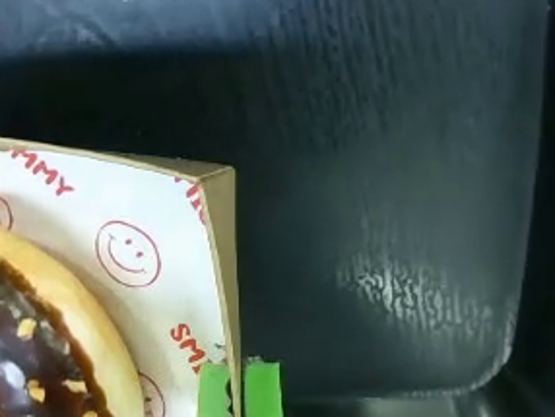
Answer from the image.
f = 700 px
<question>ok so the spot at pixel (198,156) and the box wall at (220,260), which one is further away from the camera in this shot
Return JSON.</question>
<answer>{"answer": "spot at pixel (198,156)"}</answer>
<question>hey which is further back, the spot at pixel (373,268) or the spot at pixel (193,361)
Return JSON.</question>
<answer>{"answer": "spot at pixel (373,268)"}</answer>
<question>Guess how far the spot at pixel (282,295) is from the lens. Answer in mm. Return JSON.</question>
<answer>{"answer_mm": 221}</answer>
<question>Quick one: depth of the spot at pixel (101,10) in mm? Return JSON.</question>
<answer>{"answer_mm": 184}</answer>
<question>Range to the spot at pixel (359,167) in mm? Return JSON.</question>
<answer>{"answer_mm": 202}</answer>
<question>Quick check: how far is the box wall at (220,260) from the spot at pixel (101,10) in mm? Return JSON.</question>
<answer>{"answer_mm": 85}</answer>
